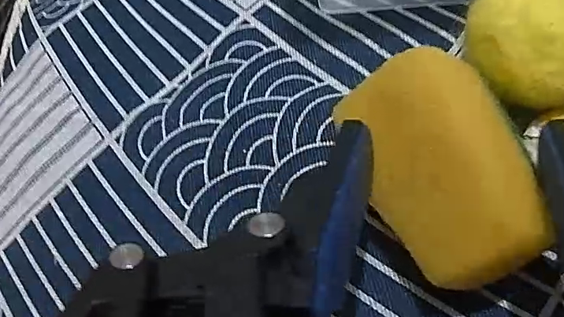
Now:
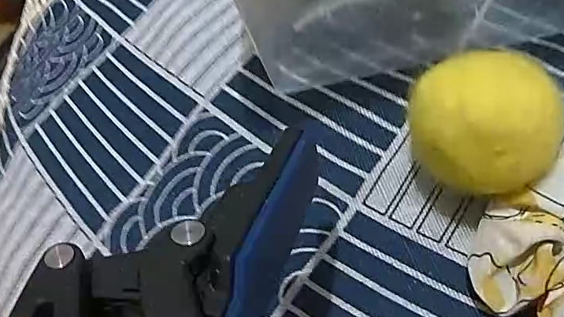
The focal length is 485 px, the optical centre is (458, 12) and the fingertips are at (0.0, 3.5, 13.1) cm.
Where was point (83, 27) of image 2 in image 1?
out of view
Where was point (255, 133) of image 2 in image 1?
[296, 47]
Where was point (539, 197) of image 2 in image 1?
out of view
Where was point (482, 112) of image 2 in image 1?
[542, 27]
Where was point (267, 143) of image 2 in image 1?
[308, 58]
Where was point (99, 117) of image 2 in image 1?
[129, 21]
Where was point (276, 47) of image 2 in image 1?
out of view
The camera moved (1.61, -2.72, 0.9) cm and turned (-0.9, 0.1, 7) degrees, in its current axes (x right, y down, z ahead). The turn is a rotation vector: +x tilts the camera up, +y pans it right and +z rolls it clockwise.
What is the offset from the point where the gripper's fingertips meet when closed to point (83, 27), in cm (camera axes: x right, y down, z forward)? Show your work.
In image 1: out of view, so can't triangulate
Depth by eye ~ 19.9 cm
Right of the camera ~ -19.7 cm
Down from the camera ~ 0.8 cm
From the fingertips = (right, down, depth) - fingertips = (-19.7, 0.8, 19.9) - (0.0, 3.5, 13.1) = (-19.7, -2.7, 6.8) cm
Between the fingers? no
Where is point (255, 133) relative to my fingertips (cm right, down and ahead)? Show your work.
In image 1: (296, 47)
Lens distortion: too large to triangulate
Depth by eye ~ 16.5 cm
Right of the camera ~ -7.5 cm
Down from the camera ~ 4.5 cm
From the fingertips = (right, down, depth) - fingertips = (-7.5, 4.5, 16.5) - (0.0, 3.5, 13.1) = (-7.5, 1.0, 3.4) cm
Between the fingers? no
